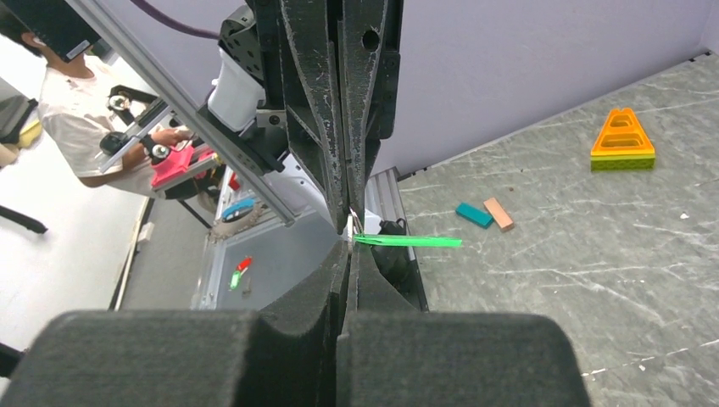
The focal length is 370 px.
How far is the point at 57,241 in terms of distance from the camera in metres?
2.262

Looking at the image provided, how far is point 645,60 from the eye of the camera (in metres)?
0.789

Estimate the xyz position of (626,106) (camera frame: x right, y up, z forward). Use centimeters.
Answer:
(54.1, 19.9, 75.8)

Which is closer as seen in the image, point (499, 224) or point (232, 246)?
point (499, 224)

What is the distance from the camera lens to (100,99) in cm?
132.4

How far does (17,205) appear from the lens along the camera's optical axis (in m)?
2.136

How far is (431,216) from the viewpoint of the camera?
78.9 centimetres

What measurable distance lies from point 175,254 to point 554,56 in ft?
8.094

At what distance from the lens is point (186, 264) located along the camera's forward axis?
7.636 ft

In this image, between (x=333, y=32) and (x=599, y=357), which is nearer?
(x=333, y=32)

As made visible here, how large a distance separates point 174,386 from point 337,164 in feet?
0.409

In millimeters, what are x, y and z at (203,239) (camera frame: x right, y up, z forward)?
(-1077, -249, 2422)

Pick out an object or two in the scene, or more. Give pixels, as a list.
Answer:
- thin metal keyring [356,222]
- tag [409,242]

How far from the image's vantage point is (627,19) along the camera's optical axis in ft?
2.372

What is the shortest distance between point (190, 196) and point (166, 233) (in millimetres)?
1427

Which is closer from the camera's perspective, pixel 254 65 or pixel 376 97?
pixel 376 97

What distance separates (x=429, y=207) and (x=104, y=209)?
9.078 ft

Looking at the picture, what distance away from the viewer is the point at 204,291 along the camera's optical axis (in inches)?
36.94
